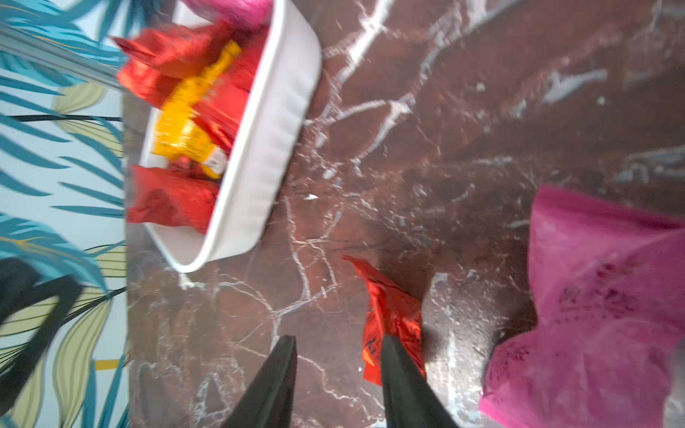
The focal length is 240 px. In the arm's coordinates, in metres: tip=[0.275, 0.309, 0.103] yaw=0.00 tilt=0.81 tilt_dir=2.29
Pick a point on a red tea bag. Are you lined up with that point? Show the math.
Red tea bag: at (393, 314)
Where the gripper would land if lowered vertically: (388, 315)
Gap right in the picture ≈ 0.000 m
Gap up in the picture ≈ -0.001 m
Picture right, in the arm's axes = (cos(yaw), sin(yaw)) = (cos(0.00), sin(0.00)) = (1.000, 0.000)
Picture up, in the arm's axes = (-sin(yaw), cos(yaw)) = (0.000, 1.000)
Move = gap right * picture right + gap up * picture up = 0.000 * (1.000, 0.000) + (-0.001) * (0.000, 1.000) = (0.000, -0.001) m
Goal = tip + move = (0.275, 0.309) + (0.000, -0.001) = (0.275, 0.308) m
Length of the move = sqrt(0.000^2 + (-0.001)^2) = 0.001 m
Lined up (within 0.02 m)? 0.001 < 0.02, so yes
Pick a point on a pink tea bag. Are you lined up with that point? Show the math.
Pink tea bag: at (600, 314)
Where the gripper would land if lowered vertically: (388, 315)
Gap right in the picture ≈ 0.084 m
Gap up in the picture ≈ 0.014 m
Picture right, in the arm's axes = (cos(yaw), sin(yaw)) = (cos(0.00), sin(0.00)) = (1.000, 0.000)
Picture up, in the arm's axes = (-sin(yaw), cos(yaw)) = (0.000, 1.000)
Move = gap right * picture right + gap up * picture up = 0.084 * (1.000, 0.000) + 0.014 * (0.000, 1.000) = (0.084, 0.014) m
Goal = tip + move = (0.275, 0.309) + (0.084, 0.014) = (0.359, 0.323) m
Length of the move = sqrt(0.084^2 + 0.014^2) = 0.085 m
Lined up (within 0.02 m)? 0.085 >= 0.02, so no
